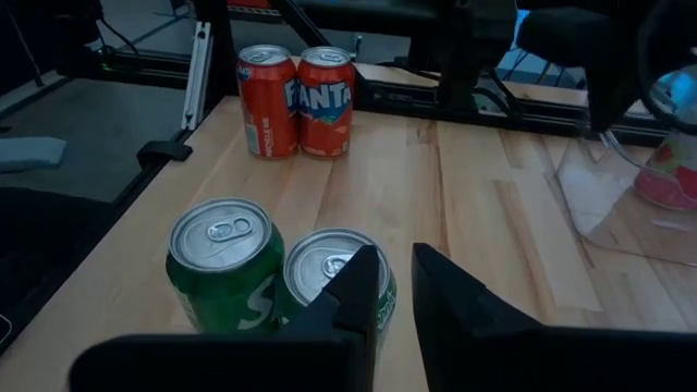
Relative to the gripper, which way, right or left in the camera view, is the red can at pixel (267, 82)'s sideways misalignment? Left.
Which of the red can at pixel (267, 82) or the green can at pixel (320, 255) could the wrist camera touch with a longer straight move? The red can.
